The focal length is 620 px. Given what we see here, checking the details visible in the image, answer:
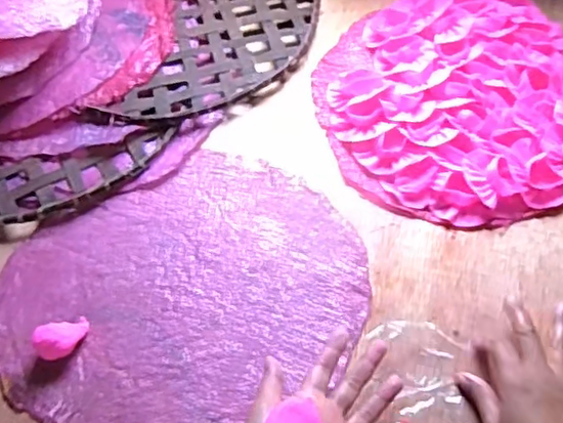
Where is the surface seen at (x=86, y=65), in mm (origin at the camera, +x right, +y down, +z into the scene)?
(-239, -179, 752)

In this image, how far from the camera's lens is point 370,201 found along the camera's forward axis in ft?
2.164

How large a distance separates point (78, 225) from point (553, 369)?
1.581 ft

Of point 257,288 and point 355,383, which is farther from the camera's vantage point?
point 257,288

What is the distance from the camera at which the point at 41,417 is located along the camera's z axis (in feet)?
1.799

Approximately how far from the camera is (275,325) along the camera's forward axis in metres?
0.587

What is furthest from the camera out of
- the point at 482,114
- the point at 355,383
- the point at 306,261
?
the point at 482,114

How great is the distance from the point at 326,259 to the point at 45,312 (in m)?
0.284

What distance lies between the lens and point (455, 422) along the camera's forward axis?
20.98 inches

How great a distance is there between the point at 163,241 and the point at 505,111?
1.312 feet

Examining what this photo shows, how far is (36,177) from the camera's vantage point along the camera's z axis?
0.689 meters

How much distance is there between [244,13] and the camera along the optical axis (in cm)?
81.3

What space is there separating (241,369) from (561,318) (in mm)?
287

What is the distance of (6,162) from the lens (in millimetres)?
707

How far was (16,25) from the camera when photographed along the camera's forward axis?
0.676 meters

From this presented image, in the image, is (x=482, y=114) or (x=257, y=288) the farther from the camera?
(x=482, y=114)

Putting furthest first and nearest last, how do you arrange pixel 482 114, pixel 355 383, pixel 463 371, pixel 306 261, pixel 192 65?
1. pixel 192 65
2. pixel 482 114
3. pixel 306 261
4. pixel 463 371
5. pixel 355 383

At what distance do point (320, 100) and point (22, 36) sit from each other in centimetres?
34.4

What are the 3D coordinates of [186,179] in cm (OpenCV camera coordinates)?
(-10.5, -3.5, 68.3)

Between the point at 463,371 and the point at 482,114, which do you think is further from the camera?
the point at 482,114

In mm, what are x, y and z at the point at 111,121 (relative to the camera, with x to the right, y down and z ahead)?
(-198, -105, 715)

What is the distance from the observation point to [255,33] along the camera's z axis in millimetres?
792

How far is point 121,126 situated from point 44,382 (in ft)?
0.965
